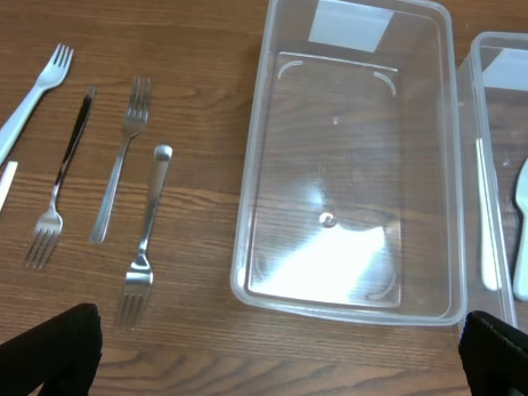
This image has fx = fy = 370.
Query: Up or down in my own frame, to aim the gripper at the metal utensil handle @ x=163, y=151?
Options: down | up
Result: down
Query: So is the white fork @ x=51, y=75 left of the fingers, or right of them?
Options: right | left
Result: left
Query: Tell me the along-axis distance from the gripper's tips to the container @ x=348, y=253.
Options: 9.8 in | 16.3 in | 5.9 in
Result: 9.8 in
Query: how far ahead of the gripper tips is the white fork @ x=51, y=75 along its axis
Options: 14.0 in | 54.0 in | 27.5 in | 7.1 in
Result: 14.0 in
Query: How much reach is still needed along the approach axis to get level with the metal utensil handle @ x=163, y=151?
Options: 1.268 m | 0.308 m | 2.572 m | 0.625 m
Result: 0.308 m
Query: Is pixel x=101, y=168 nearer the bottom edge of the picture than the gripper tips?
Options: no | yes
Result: no
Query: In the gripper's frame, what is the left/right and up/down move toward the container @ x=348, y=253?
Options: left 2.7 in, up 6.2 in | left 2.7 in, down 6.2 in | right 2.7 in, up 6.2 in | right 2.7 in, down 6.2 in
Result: right 2.7 in, down 6.2 in
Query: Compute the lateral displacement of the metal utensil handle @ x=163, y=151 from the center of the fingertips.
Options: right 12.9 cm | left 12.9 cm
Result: left 12.9 cm
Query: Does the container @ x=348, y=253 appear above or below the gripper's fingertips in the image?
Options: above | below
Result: above
